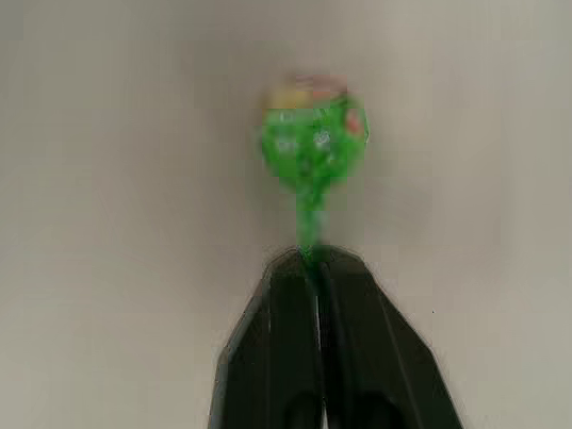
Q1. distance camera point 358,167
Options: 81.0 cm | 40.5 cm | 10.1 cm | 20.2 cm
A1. 10.1 cm

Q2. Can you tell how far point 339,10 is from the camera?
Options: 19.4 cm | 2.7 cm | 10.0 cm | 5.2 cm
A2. 10.0 cm

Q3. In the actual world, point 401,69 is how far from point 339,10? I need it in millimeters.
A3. 20 mm

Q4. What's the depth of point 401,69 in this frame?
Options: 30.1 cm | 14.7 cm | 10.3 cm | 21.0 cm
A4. 10.3 cm

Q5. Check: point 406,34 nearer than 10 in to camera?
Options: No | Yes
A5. Yes

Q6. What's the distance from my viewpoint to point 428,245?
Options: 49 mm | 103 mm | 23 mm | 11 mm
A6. 103 mm

